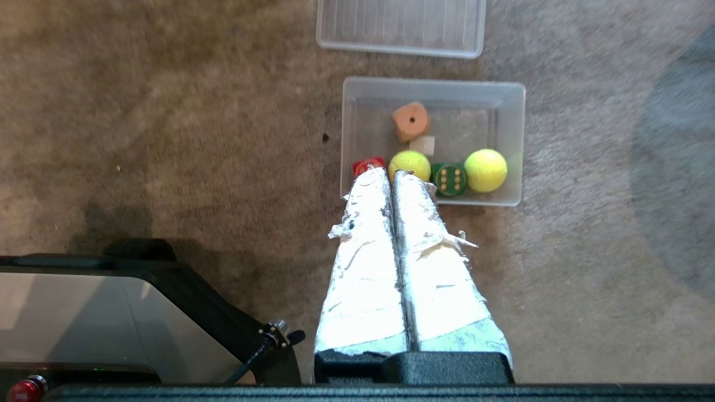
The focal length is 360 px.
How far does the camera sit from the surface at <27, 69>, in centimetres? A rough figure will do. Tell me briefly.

60 centimetres, roughly.

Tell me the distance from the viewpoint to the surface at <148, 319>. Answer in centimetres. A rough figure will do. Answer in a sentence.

It's roughly 36 centimetres from the lens.

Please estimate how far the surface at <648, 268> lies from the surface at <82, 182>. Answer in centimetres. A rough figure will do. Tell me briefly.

Best guess: 98 centimetres.

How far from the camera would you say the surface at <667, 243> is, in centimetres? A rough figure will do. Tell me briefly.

62 centimetres from the camera.

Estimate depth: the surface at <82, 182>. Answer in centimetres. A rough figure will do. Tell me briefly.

61 centimetres or so.

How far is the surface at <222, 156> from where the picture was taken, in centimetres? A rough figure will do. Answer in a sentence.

I'd estimate 61 centimetres.

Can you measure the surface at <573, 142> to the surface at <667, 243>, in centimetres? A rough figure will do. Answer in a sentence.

I'd say 24 centimetres.

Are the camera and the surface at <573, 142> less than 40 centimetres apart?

No

